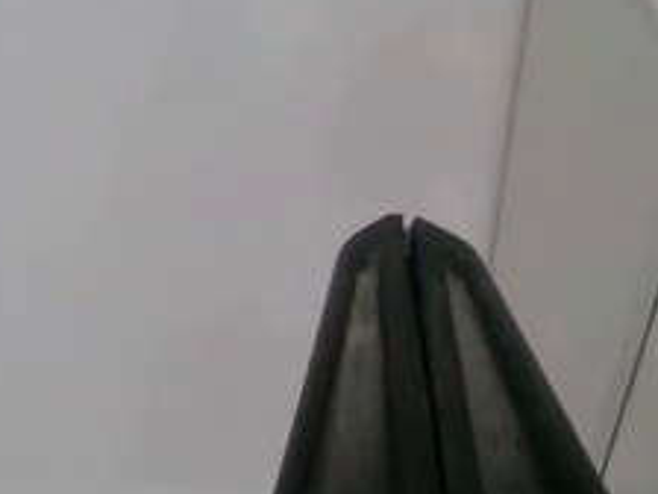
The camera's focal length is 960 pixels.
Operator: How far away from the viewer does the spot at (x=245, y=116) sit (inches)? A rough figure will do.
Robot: 28
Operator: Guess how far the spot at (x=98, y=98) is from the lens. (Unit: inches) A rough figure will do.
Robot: 28
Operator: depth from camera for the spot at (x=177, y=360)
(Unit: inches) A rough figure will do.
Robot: 34
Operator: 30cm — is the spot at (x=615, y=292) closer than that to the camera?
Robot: no
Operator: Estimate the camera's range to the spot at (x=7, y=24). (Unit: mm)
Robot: 670
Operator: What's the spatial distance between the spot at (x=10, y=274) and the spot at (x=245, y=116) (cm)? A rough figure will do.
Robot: 25
